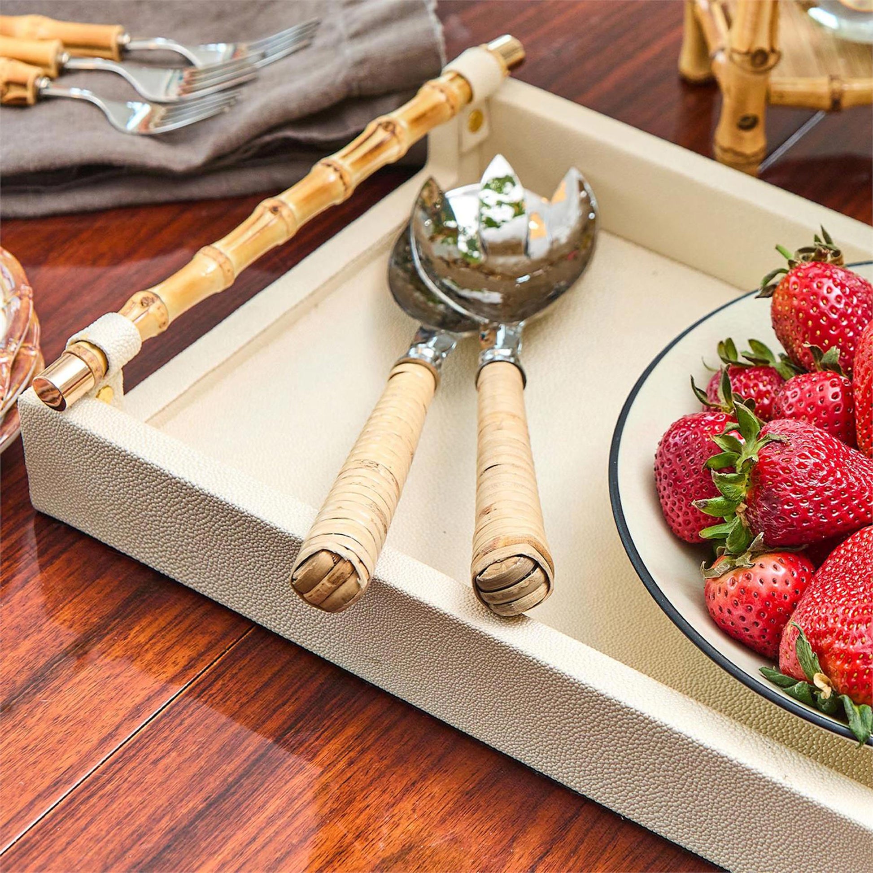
How far away from the viewer does the strawberry at <690, 467> sit? (in metres) Number only.
0.543
What's the range from the camera to the brass end cap on handle at <71, 376>? (in metres) Number only.
0.554
Work out how far the silver serving spoon at <504, 290> is from the camera's viewpoint. (in metres) Number only.
0.651
Which one's further back, point <730, 331> or point <168, 149>?
point <168, 149>
